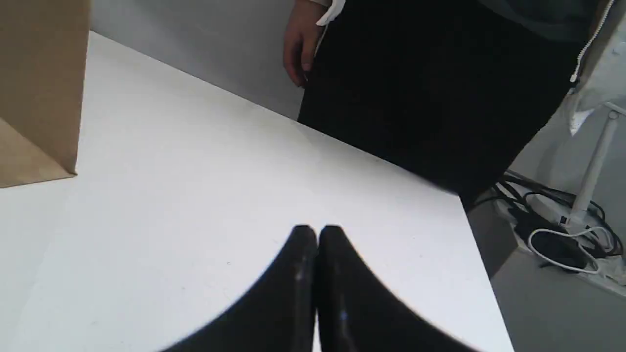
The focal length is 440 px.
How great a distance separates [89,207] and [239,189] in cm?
15.0

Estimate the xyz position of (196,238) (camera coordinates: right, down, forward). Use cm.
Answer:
(-10.6, 7.8, 39.2)

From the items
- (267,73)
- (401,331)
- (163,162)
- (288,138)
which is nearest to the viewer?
(401,331)

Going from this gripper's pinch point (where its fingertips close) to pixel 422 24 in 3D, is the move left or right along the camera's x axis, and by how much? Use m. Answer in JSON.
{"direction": "right", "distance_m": 0.144}

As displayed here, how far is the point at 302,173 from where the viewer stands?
0.562 metres

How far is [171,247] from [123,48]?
42.2 centimetres

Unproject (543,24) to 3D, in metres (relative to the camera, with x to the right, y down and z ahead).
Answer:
(0.286, -0.159, 0.568)

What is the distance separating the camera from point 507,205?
1.130 meters

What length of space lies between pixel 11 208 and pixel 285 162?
30.0 cm

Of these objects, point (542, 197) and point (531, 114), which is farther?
point (542, 197)

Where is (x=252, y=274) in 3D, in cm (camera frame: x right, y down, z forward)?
(-5.6, 10.6, 38.2)

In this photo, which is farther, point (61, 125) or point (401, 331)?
point (61, 125)

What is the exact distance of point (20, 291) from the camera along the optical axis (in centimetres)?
28.8

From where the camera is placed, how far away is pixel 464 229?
1.996ft

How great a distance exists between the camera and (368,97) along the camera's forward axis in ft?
2.220

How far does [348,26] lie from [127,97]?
316 millimetres

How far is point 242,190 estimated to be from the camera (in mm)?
481

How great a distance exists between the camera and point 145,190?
1.377ft

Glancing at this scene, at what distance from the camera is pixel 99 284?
31.6 cm

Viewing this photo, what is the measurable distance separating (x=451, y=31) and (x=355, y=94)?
0.163m

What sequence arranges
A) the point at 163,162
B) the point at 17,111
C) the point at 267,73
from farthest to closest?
the point at 267,73, the point at 163,162, the point at 17,111

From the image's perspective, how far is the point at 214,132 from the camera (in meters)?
0.566

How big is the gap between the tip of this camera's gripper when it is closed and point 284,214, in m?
0.356

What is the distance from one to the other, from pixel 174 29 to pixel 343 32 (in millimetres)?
509

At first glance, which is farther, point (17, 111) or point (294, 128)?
point (294, 128)

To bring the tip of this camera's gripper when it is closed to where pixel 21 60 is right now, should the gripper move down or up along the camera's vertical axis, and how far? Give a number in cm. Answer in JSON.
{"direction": "up", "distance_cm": 9.4}

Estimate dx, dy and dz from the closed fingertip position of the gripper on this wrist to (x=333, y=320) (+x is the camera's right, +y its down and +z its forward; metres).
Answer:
(0.003, -0.002, -0.048)
